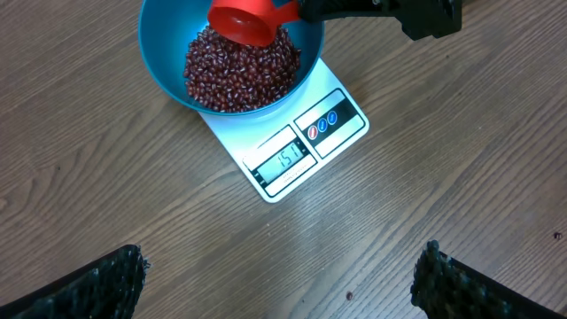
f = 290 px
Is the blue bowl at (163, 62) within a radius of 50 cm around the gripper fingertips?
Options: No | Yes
Yes
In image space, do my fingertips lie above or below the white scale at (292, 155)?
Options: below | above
below
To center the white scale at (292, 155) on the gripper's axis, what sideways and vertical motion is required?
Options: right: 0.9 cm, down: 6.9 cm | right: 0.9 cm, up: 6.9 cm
right: 0.9 cm, down: 6.9 cm
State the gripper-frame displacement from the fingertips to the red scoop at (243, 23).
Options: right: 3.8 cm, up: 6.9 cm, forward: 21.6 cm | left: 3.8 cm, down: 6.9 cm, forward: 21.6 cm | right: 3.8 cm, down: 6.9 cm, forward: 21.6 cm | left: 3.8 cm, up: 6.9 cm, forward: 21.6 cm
left: 3.8 cm, up: 6.9 cm, forward: 21.6 cm
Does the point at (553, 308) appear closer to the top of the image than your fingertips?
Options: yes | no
no
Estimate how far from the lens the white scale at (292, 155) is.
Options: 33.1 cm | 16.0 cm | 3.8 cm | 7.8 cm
33.1 cm
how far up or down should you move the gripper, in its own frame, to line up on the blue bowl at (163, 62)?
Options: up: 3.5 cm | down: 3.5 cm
up: 3.5 cm
